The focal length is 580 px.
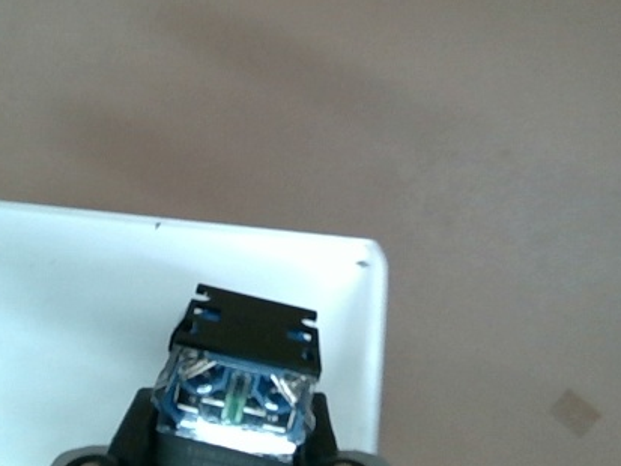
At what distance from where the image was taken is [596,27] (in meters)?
0.447

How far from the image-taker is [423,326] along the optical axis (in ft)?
1.495

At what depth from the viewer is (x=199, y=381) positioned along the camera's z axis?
0.130 meters

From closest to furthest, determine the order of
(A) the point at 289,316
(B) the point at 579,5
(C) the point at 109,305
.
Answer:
(A) the point at 289,316, (C) the point at 109,305, (B) the point at 579,5

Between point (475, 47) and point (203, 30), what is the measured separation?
0.217 m

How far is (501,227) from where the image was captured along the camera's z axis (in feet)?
1.481

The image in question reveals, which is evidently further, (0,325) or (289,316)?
(0,325)

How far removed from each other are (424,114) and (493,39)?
0.078 meters

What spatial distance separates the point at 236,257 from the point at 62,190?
0.946ft

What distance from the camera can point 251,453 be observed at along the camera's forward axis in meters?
0.130

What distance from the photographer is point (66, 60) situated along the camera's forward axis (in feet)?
1.565

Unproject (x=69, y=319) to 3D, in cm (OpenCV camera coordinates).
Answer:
(-11.4, 4.1, 26.9)

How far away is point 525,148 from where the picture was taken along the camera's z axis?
0.450 meters

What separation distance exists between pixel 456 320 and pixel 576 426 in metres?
0.115

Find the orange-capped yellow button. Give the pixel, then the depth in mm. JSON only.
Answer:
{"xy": [236, 414], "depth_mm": 130}

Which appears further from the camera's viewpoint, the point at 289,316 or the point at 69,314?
the point at 69,314

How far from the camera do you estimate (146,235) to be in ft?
0.838

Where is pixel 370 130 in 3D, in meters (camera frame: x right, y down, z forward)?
(0.047, -0.081, 0.459)
